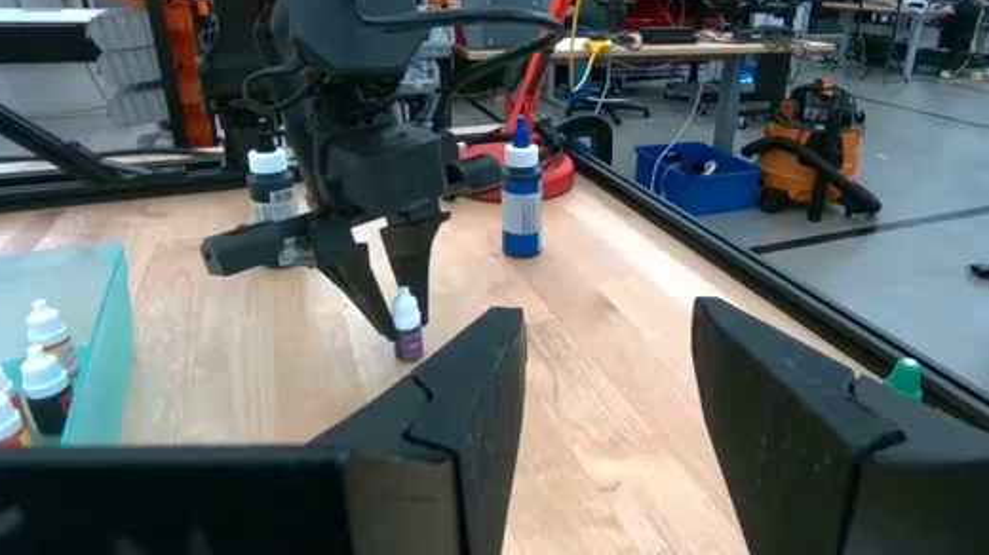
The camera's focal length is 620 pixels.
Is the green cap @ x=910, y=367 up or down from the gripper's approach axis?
down
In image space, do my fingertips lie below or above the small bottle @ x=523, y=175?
below
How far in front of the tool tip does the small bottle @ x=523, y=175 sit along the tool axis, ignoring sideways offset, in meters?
about 0.39 m
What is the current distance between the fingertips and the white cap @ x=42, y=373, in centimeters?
about 34 cm
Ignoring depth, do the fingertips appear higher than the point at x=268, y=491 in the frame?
yes
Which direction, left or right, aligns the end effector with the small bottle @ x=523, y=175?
left
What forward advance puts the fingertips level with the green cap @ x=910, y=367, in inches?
about 3 in
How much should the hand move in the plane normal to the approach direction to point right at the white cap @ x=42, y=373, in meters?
left by 0.27 m, down by 0.13 m
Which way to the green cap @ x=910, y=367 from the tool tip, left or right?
right
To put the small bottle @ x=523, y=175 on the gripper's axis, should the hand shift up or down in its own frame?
down
